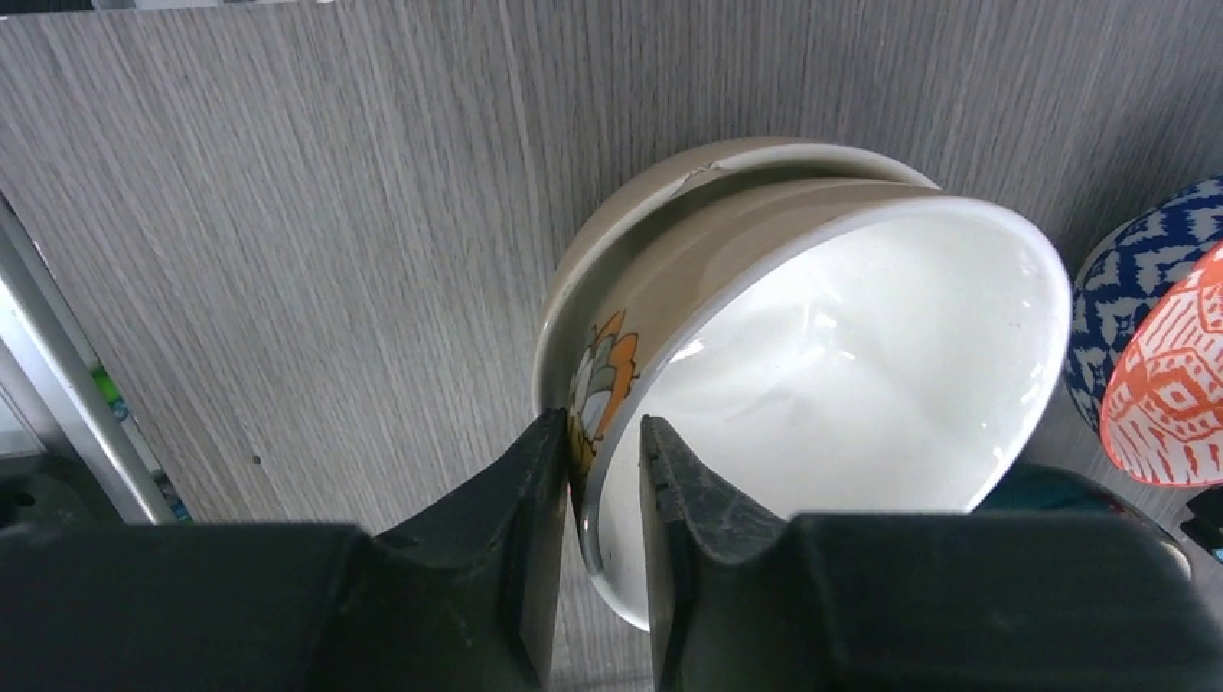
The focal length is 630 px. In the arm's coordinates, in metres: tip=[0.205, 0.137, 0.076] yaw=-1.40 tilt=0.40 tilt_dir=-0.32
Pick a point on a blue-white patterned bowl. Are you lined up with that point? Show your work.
Blue-white patterned bowl: at (1140, 260)
Going straight down, the gripper lands at: (563, 305)
Error right in the picture: about 0.169 m
Error up in the picture: about 0.022 m
Picture right, in the arm's axes = (cos(yaw), sin(yaw)) = (cos(-1.40), sin(-1.40)) = (0.170, -0.985)
Picture up, in the arm's axes = (-sin(yaw), cos(yaw)) = (0.985, 0.170)
Move = error right * picture right + error up * picture up = 0.169 * (0.170, -0.985) + 0.022 * (0.985, 0.170) = (0.050, -0.163) m
New position = tip + move = (0.205, 0.137) + (0.050, -0.163) = (0.255, -0.026) m
Length of the move = sqrt(0.050^2 + (-0.163)^2) = 0.170 m
Lined up (within 0.02 m)? 0.170 >= 0.02, so no
